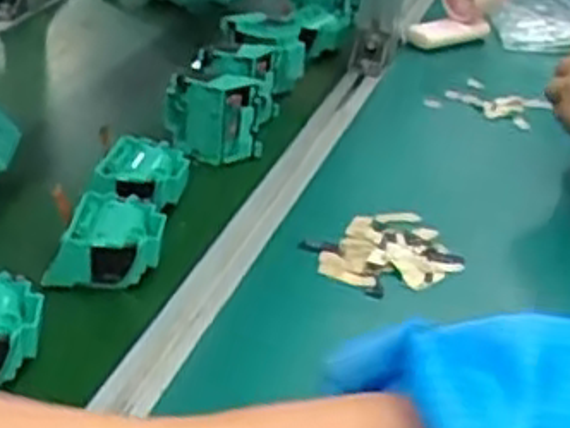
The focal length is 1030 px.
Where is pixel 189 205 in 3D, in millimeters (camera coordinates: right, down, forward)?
(-76, -7, 812)

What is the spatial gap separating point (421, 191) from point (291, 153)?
164 millimetres

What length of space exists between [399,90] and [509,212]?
0.171 metres

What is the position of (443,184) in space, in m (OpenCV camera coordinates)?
(0.160, -0.030, 1.056)

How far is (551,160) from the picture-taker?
40.03 inches

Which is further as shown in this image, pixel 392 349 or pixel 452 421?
pixel 392 349

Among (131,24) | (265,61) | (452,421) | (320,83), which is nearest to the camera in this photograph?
(452,421)

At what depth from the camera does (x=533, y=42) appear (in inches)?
46.77

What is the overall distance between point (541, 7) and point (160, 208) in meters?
0.665

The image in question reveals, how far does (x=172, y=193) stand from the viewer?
0.783 meters

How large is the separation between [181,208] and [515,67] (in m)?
0.540

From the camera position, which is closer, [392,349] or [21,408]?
[21,408]

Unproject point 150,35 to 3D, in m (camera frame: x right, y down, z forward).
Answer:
(-0.160, -0.212, 1.215)

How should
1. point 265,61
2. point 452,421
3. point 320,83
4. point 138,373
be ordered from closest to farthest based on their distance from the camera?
point 452,421, point 138,373, point 265,61, point 320,83

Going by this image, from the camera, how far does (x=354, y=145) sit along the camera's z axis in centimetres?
104.6

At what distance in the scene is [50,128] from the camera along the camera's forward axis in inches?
49.03

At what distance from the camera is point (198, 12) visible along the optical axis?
1219 millimetres

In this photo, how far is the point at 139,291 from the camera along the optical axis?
71.9 centimetres

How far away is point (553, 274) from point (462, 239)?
233 mm

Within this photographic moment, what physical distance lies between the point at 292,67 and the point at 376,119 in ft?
0.430

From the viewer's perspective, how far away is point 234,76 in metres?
0.879

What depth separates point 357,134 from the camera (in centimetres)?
105.3
